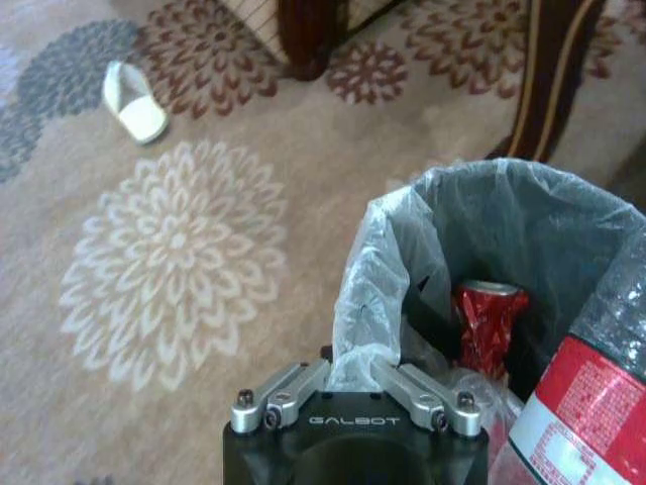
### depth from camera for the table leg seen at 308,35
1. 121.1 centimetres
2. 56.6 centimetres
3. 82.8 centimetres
3. 82.8 centimetres

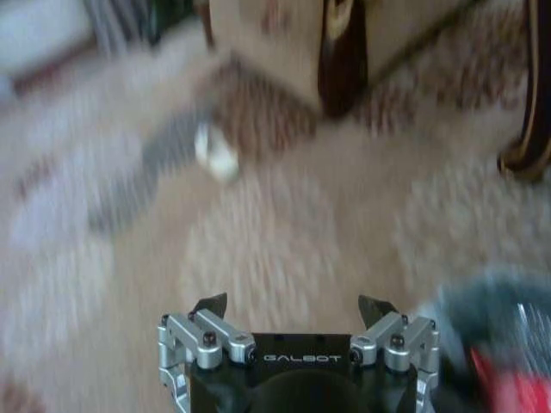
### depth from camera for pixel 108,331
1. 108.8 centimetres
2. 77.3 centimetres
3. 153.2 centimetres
2. 77.3 centimetres

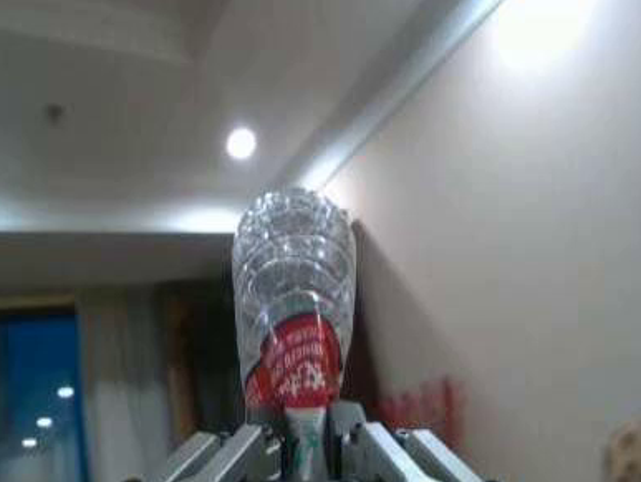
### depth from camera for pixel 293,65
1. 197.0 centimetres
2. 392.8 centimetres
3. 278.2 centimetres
3. 278.2 centimetres

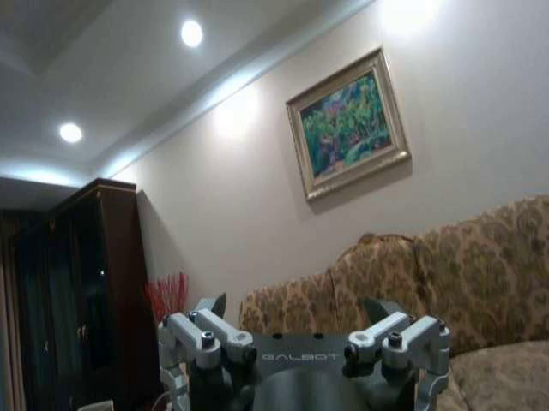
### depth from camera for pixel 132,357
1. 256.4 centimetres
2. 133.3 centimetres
1. 256.4 centimetres

